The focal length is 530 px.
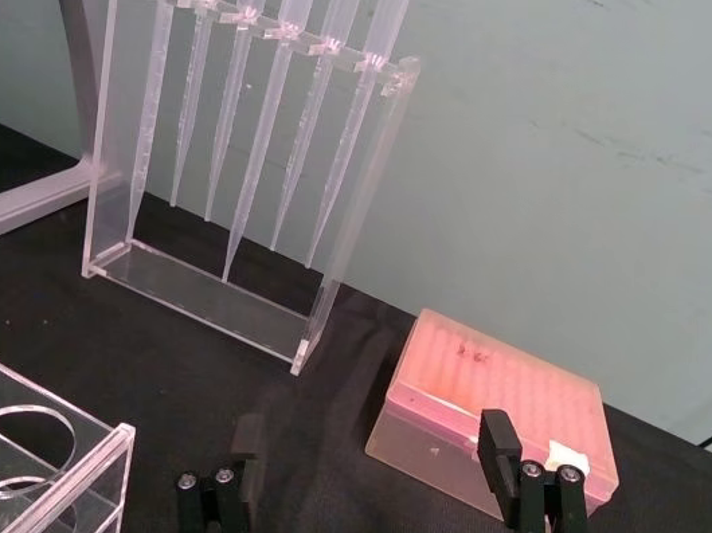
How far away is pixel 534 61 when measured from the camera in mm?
597

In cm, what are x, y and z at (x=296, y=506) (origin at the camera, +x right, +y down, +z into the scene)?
(-3.0, 11.9, 26.1)

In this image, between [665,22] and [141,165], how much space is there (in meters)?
0.540

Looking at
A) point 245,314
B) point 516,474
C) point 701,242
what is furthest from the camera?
point 701,242

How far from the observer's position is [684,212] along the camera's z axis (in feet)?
2.035

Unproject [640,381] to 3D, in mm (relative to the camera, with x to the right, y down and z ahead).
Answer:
(385, 157, 733)

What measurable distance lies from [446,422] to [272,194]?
1.801 ft

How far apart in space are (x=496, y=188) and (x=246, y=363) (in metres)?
0.448

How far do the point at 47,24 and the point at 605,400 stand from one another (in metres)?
0.972

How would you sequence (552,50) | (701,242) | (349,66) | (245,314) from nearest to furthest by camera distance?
1. (349,66)
2. (245,314)
3. (552,50)
4. (701,242)

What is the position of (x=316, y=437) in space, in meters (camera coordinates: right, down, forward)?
(-0.023, 0.096, 0.299)

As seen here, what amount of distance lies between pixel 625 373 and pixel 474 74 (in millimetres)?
450

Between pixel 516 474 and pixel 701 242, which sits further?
pixel 701 242

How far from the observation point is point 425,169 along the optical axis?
0.683 meters

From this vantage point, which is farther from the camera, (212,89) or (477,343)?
(212,89)

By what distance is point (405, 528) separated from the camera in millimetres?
271

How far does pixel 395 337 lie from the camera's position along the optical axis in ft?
1.295

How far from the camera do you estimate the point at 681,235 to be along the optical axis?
633 millimetres

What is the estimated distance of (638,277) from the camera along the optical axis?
0.668 meters

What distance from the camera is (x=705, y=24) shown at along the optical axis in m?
0.541

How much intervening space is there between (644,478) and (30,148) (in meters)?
0.560

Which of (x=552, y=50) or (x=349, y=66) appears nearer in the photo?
(x=349, y=66)

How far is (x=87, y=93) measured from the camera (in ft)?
1.264
